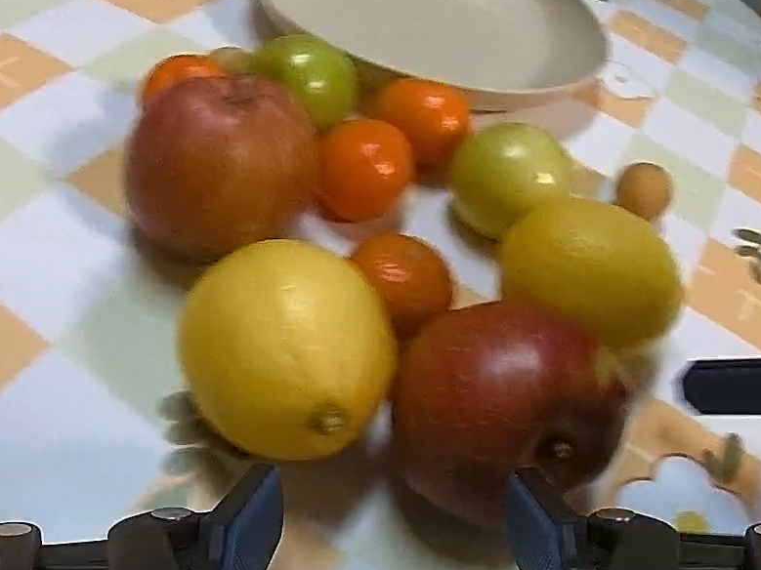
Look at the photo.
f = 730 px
(1) Does the right side of the frame lie nearer to the dark red apple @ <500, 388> than the left side does?
Solution: Yes.
(2) To move the view from the dark red apple over to the yellow fruit @ <283, 331>, should the camera pan left or right?
Solution: Left.
